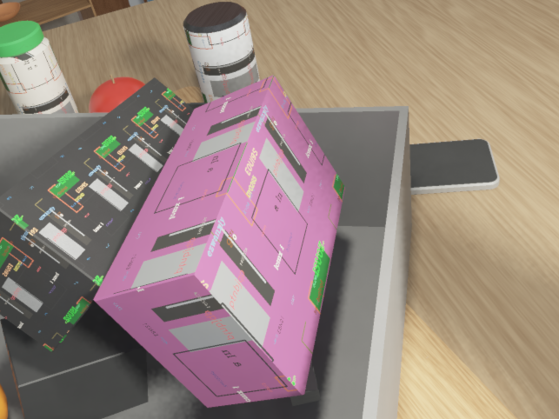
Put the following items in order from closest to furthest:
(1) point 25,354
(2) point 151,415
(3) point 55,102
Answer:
(1) point 25,354
(2) point 151,415
(3) point 55,102

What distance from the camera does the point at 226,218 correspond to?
12.44 inches

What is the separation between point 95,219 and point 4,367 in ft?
0.702

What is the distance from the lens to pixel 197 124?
1.349ft

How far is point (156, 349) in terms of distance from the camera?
1.094 ft

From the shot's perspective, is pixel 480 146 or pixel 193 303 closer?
pixel 193 303

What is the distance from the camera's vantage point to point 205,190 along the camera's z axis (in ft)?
1.104

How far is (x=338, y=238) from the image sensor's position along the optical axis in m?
0.539

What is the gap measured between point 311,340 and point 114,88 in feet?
1.377

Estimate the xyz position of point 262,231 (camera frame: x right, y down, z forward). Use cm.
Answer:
(-0.9, 1.2, 34.2)

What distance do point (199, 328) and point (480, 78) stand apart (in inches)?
20.04

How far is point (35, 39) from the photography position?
2.096 feet

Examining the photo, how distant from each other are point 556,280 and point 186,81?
509 millimetres

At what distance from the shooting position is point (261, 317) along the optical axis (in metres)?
0.320

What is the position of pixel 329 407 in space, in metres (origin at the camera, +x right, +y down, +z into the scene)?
(0.033, 0.131, 0.420)

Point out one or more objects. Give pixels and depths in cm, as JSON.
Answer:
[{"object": "box", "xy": [77, 372], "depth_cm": 39.4}, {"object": "can", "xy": [221, 49], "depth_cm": 63.1}]

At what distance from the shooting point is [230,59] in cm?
64.1

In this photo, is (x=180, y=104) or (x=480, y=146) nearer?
(x=180, y=104)
